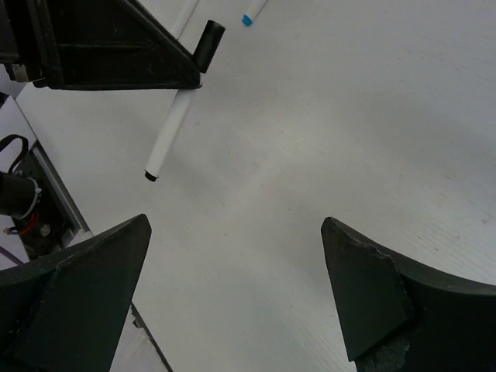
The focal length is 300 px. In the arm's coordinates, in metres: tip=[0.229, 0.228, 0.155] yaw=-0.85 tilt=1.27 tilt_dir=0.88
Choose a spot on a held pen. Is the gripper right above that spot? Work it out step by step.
Held pen: at (172, 132)
Going straight down, the gripper lands at: (310, 257)
Gap right in the image ≈ -0.064 m
Gap up in the image ≈ 0.077 m
Image right, in the arm's axes = (cos(yaw), sin(yaw)) = (cos(-0.85), sin(-0.85)) = (0.660, -0.751)
Image up, in the arm's axes = (-sin(yaw), cos(yaw)) = (0.751, 0.660)
Move = gap right × image right + gap up × image up = -0.064 × (0.660, -0.751) + 0.077 × (0.751, 0.660) = (0.016, 0.099) m
Target = tip + move = (0.229, 0.228) + (0.016, 0.099) = (0.245, 0.327) m
Distance to move = √(0.016² + 0.099²) = 0.100 m
Lined up (within 0.02 m)? 0.100 ≥ 0.02, so no
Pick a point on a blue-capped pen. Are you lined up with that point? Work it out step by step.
Blue-capped pen: at (250, 17)
Going straight down, the gripper lands at: (310, 257)
Gap right in the image ≈ -0.051 m
Gap up in the image ≈ 0.289 m
Image right, in the arm's axes = (cos(yaw), sin(yaw)) = (cos(-0.85), sin(-0.85)) = (0.660, -0.751)
Image up, in the arm's axes = (-sin(yaw), cos(yaw)) = (0.751, 0.660)
Move = gap right × image right + gap up × image up = -0.051 × (0.660, -0.751) + 0.289 × (0.751, 0.660) = (0.183, 0.229) m
Target = tip + move = (0.229, 0.228) + (0.183, 0.229) = (0.412, 0.457) m
Distance to move = √(0.183² + 0.229²) = 0.293 m
Lined up (within 0.02 m)? 0.293 ≥ 0.02, so no
